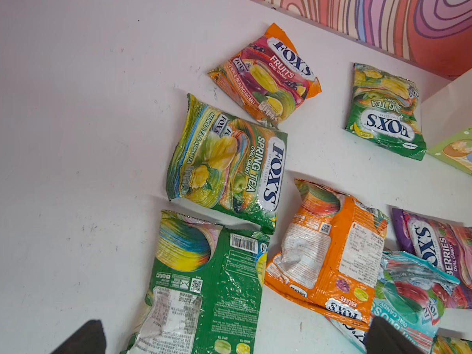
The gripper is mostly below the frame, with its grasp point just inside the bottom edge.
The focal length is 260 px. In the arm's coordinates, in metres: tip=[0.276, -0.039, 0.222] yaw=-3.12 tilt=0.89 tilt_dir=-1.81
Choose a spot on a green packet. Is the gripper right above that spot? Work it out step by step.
Green packet: pixel (198, 305)
Going straight down, the gripper lands at: (172, 314)
Error right in the image ≈ 0.026 m
Error up in the image ≈ 0.006 m
Image right, in the arm's axes = (cos(yaw), sin(yaw)) = (cos(-3.12), sin(-3.12)) = (-1.000, -0.022)
Image up, in the arm's axes = (-sin(yaw), cos(yaw)) = (0.022, -1.000)
Move = error right × image right + error up × image up = 0.026 × (-1.000, -0.022) + 0.006 × (0.022, -1.000) = (-0.026, -0.007) m
Goal = tip + move = (0.276, -0.039) + (-0.026, -0.007) = (0.250, -0.046) m
Distance to move = √((-0.026)² + (-0.007)²) = 0.027 m
Lined up (within 0.02 m)? 0.027 ≥ 0.02, so no
